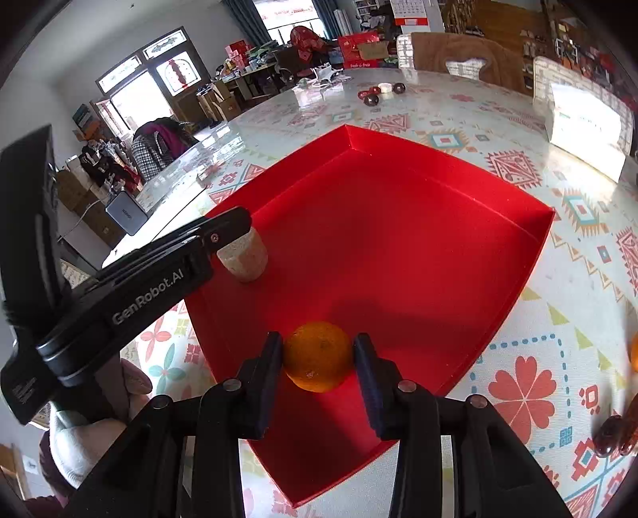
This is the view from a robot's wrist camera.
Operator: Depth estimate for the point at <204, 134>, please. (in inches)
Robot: 133.2 inches
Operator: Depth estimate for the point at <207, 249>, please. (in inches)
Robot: 4.8 inches
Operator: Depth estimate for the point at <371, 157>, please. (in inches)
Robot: 9.5 inches
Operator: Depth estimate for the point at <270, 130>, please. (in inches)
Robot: 15.7 inches
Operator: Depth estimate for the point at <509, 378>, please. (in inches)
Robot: 3.9 inches
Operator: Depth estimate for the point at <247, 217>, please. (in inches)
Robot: 6.0 inches
